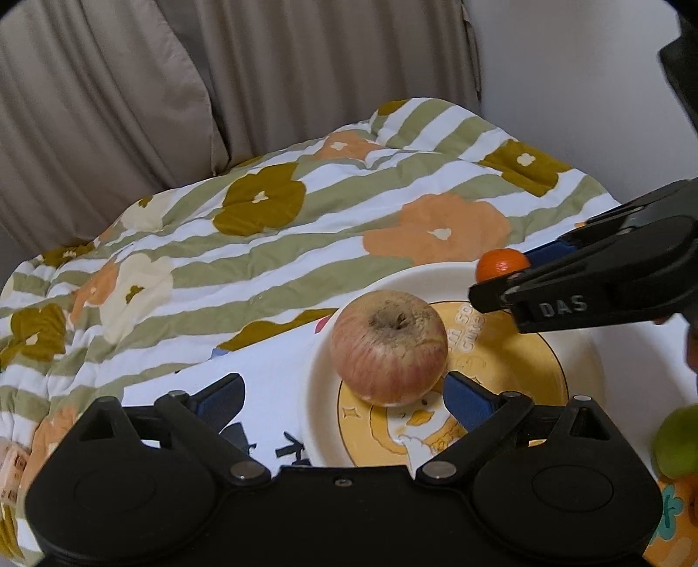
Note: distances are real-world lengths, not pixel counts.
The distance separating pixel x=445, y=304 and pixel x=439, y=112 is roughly 33 inches.
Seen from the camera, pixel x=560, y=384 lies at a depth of 7 inches.
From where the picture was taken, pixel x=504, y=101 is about 37 inches away.
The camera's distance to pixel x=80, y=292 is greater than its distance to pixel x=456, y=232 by 7 inches.
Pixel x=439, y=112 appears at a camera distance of 32 inches.
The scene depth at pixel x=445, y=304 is 10 inches.
